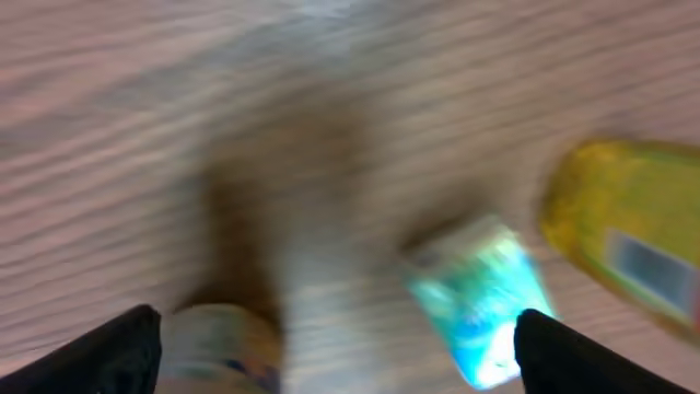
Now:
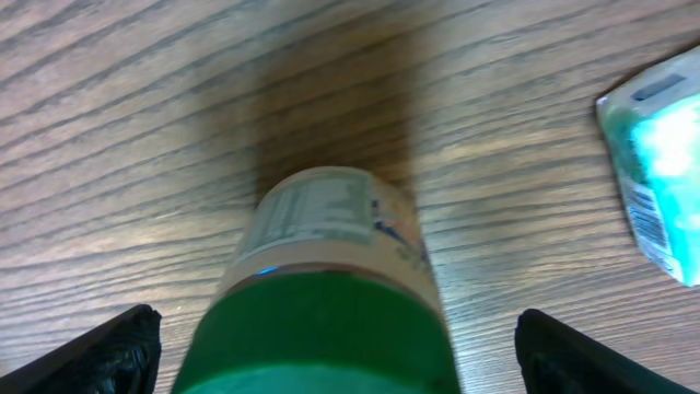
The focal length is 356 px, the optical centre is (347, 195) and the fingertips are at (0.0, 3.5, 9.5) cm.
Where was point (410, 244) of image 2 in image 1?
[252, 374]
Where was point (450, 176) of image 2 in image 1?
[321, 305]
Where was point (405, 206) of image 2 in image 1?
[268, 334]
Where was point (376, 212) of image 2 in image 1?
[231, 349]
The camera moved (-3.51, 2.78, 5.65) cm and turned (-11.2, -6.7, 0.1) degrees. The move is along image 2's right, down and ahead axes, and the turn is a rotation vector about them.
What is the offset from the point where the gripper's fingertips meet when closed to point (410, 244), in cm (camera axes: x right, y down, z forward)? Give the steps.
Same point in image 1: (252, 374)
Lens distortion: small
With the camera's turn undone = (252, 374) rotated by (11.2, 6.7, -0.1) degrees = (301, 291)
Parallax in x = 301 − 410 = -109 px
Pixels from centre = 301 − 347 = -46 px
Depth = (focal length × move right − pixels from centre × move ahead) ÷ parallax = (356 × (-3.51) − (-46) × 5.65) ÷ (-109) = (-1249.56 − (-259.9)) ÷ (-109) = -989.66 ÷ (-109) = 9.1 cm
Right of the camera = (x − centre x) × depth ÷ focal length = (410 − 347) × 9.1 ÷ 356 = 1.6 cm
Down from the camera = (y − centre y) × depth ÷ focal length = (244 − 195) × 9.1 ÷ 356 = 1.3 cm
Offset = (right, down, depth) − fingertips = (1.6, 1.3, 9.1) − (0.0, 3.5, 9.5) = (1.6, -2.2, -0.4) cm
Is that point where the fingertips would close? no
